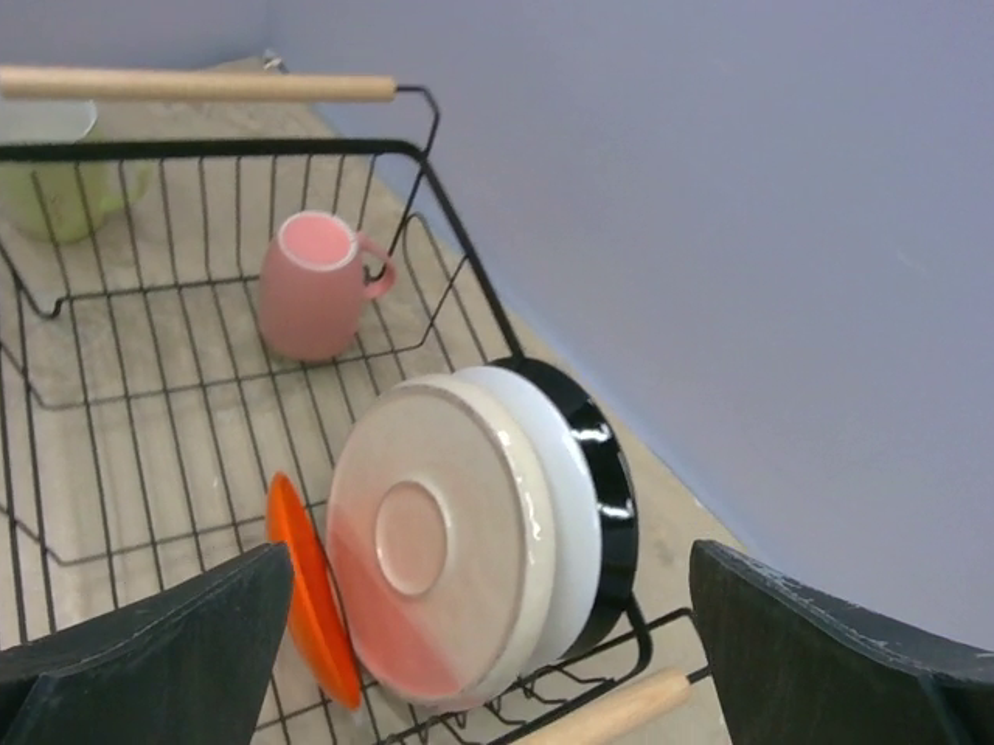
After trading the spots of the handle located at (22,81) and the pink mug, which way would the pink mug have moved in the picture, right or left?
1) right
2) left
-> 2) left
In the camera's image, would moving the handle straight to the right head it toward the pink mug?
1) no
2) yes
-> 2) yes
